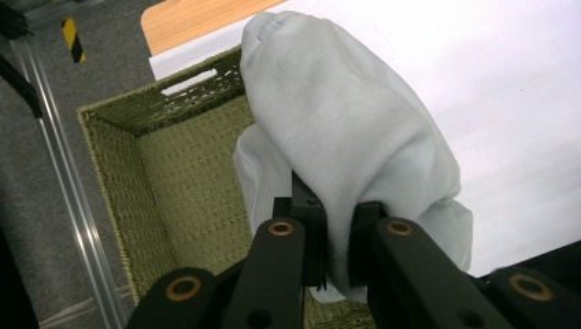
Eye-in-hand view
Input: What's the distance to the cloth near [343, 129] from the camera position? (in inches)
Output: Maybe 3.7 inches.
Input: From the camera's point of view, is the surface at [295, 258] more than 2 inches away?
Output: yes
Input: What's the z-distance of the basket near [178, 178] from the camera? (in inches)
Output: It's 17.8 inches away.
Input: farther from camera: the surface at [467, 173] than the surface at [60, 213]?
Output: no
Input: For the surface at [514, 143] and the surface at [129, 307], whose distance to the camera is larger?
Output: I think the surface at [129, 307].
Input: Depth reading at the surface at [58, 26]? (in inches)
Output: The surface at [58, 26] sits about 47.4 inches away.
